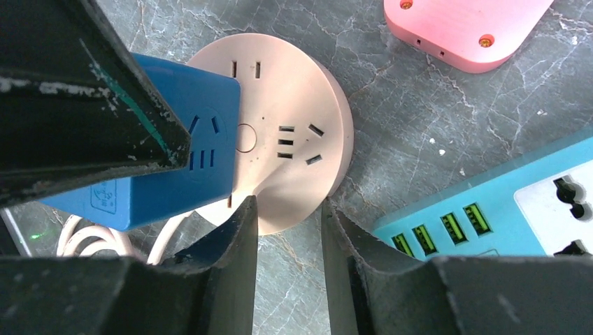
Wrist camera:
> To push the round socket near (294, 132) toward the cube near (175, 181), which side of the round socket near (294, 132) does my hand go on, right or left, from the camera's view?
right
> To bring the round socket near (294, 132) horizontally closer to the pink block near (466, 28), is moving it leftward in the image the wrong way?
yes
> Relative to the cube near (175, 181), is the camera's pointing error a leftward one?
no
